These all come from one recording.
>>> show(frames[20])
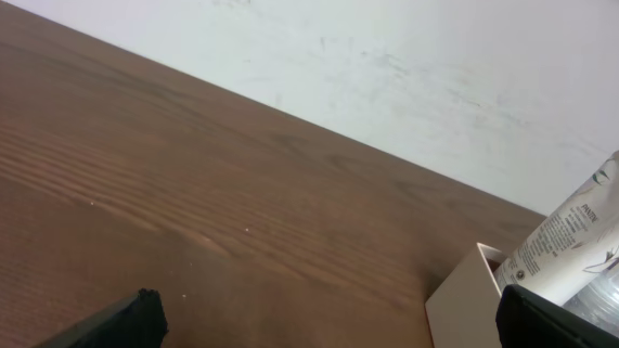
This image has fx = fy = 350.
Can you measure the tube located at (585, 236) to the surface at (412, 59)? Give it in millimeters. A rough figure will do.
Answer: roughly 396 mm
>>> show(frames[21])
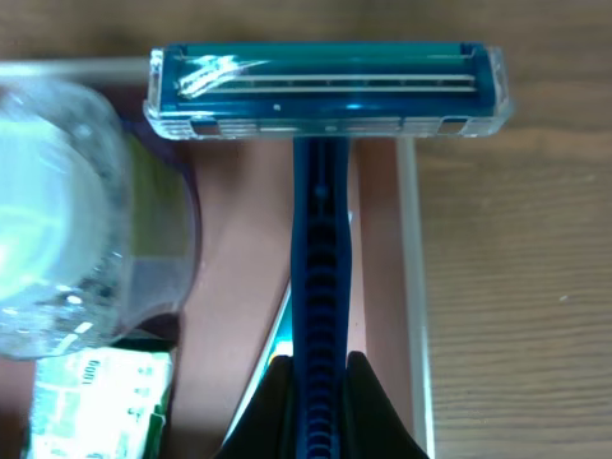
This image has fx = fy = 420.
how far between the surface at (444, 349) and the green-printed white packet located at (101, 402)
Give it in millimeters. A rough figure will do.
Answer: Straight line: 163 mm.
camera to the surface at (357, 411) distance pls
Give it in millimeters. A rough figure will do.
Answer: 62 mm, roughly.
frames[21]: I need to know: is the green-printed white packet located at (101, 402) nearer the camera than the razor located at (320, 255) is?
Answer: no
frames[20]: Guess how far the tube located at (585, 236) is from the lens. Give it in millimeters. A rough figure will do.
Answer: It's 223 mm away.
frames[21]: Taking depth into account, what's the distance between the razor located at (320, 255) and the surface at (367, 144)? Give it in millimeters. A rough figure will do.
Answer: Approximately 152 mm.
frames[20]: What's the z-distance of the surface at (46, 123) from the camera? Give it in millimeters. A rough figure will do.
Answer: Roughly 374 mm.
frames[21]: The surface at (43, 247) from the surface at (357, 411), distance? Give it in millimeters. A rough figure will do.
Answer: I get 73 mm.
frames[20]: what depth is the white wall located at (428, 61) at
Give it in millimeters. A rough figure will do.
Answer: The camera is 550 mm from the white wall located at (428, 61).
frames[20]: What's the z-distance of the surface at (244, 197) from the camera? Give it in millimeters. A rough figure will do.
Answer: The surface at (244, 197) sits about 390 mm away.
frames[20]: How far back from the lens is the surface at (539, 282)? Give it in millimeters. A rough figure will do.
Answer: Depth: 240 mm.
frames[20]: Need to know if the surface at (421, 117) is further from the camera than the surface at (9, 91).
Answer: yes
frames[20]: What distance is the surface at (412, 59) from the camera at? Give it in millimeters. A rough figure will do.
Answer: That's 550 mm.
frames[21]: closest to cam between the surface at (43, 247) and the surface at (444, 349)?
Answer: Pretty sure it's the surface at (43, 247).
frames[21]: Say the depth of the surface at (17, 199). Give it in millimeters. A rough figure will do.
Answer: The surface at (17, 199) sits about 85 mm away.
